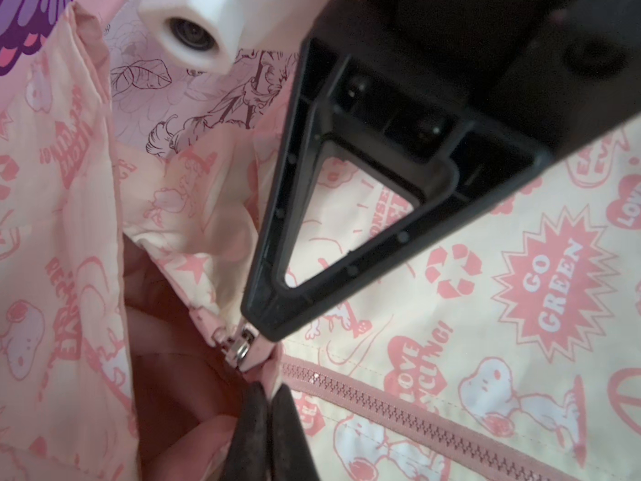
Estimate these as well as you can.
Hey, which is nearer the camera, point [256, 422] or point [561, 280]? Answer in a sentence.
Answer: Of point [256, 422] and point [561, 280], nearest the camera position is point [256, 422].
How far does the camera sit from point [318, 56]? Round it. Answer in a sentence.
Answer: Measured from the camera, point [318, 56] is 0.08 m away.
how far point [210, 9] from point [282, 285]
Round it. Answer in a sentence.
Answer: The distance of point [210, 9] from point [282, 285] is about 0.09 m.
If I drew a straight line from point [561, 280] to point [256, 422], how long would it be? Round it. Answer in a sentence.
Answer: Measured point to point, point [561, 280] and point [256, 422] are 0.19 m apart.
